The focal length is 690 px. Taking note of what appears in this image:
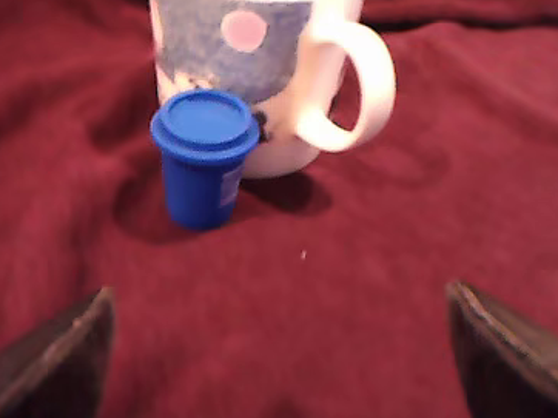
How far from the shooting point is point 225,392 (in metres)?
0.197

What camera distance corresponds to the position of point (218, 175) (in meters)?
0.228

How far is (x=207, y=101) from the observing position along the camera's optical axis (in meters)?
0.239

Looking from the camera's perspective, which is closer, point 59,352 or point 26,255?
point 59,352

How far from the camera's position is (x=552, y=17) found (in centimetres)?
41.1

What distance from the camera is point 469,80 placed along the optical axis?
346 mm

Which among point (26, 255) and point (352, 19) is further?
point (352, 19)

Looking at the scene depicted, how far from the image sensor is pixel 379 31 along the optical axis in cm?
38.9

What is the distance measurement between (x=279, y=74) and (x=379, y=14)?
0.547 ft

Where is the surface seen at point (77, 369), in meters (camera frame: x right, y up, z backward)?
(-0.032, -0.025, -0.111)

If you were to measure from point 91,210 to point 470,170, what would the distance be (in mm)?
155

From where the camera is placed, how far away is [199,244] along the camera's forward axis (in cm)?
24.1

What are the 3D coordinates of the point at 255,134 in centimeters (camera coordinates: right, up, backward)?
(-0.8, 2.5, -23.2)

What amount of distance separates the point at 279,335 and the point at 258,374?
0.61 inches

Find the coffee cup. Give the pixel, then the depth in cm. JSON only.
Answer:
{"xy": [247, 25], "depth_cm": 22.6}

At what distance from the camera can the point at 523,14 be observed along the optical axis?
407mm

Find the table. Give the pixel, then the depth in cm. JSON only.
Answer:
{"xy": [523, 239], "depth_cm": 26.2}

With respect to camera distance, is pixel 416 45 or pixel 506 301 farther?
pixel 416 45

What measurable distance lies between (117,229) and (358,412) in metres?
0.101
